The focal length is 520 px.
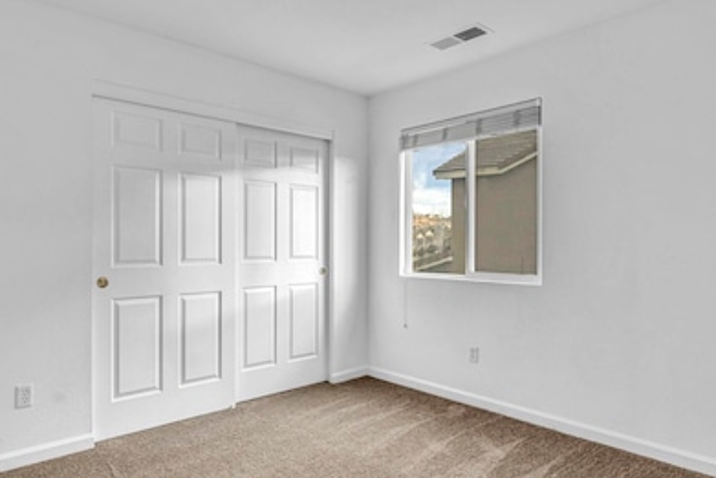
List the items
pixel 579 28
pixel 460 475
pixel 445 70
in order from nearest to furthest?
1. pixel 460 475
2. pixel 579 28
3. pixel 445 70

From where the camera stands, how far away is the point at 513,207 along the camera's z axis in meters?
3.87

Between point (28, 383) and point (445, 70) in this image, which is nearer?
point (28, 383)

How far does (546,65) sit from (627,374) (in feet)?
6.24

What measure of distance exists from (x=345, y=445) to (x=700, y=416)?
186cm

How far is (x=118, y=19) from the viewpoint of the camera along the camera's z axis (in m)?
2.98

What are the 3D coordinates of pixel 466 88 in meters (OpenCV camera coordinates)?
(0.77, -1.06, 3.74)

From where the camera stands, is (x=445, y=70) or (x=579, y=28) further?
(x=445, y=70)

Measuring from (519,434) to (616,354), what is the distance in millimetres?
740

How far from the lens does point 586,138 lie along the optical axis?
3097mm

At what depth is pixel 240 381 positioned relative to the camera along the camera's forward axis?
3.71 m

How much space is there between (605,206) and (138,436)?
306cm

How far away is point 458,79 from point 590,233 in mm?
1468

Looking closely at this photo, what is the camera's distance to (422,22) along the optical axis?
9.91 feet

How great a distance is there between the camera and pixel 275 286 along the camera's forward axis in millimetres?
3914

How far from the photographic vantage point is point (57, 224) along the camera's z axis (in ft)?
9.15

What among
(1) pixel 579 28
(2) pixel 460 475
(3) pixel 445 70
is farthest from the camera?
(3) pixel 445 70

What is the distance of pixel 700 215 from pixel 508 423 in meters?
1.65

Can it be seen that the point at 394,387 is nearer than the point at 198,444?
No

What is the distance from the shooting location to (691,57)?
267 centimetres

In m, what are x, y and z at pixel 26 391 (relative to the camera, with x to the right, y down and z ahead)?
(-1.73, 0.79, 2.66)

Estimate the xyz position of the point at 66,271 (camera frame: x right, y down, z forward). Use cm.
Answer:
(-160, 18, 282)

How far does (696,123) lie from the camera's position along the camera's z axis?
2.65 m
